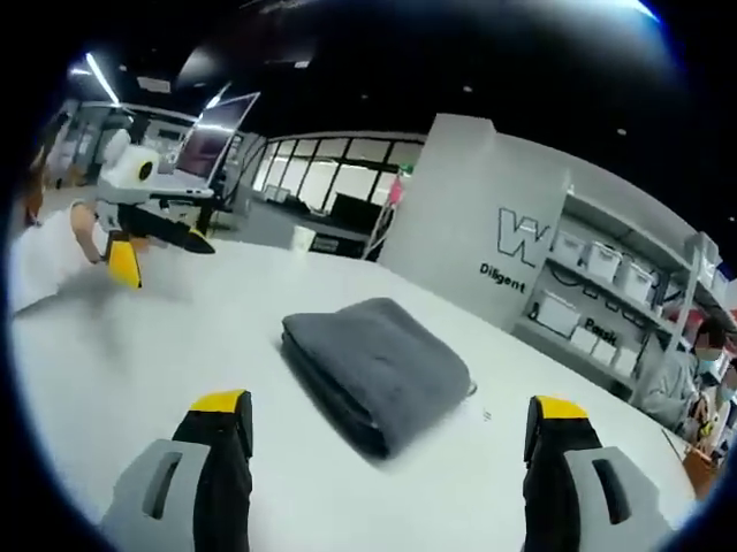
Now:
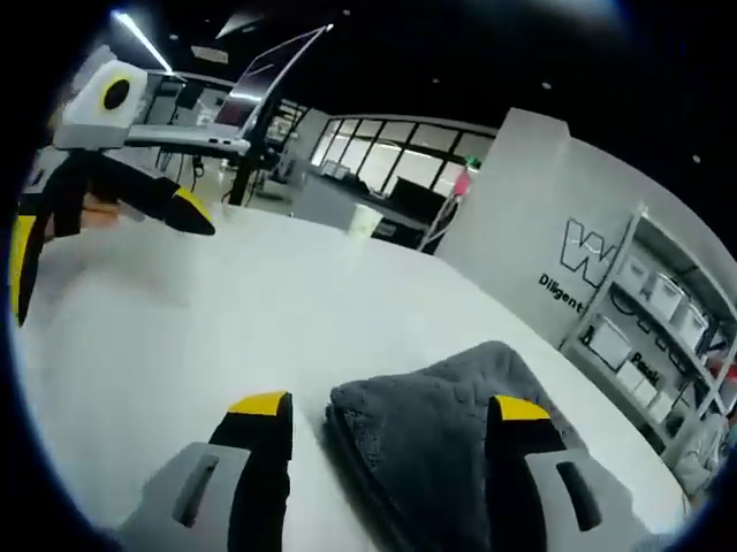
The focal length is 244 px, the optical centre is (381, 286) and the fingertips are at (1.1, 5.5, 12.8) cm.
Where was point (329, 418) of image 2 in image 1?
[285, 340]
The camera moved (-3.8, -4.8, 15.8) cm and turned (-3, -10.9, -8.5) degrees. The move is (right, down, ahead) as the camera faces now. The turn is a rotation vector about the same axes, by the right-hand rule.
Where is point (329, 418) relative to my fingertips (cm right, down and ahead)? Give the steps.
Match in image 1: (285, 340)
Lens distortion: too large to triangulate
Depth ≈ 13.3 cm
Right of the camera ≈ -3.2 cm
Down from the camera ≈ 8.1 cm
From the fingertips = (right, down, depth) - fingertips = (-3.2, 8.1, 13.3) - (1.1, 5.5, 12.8) = (-4.3, 2.6, 0.5) cm
Would closing now pinch that exact spot? no
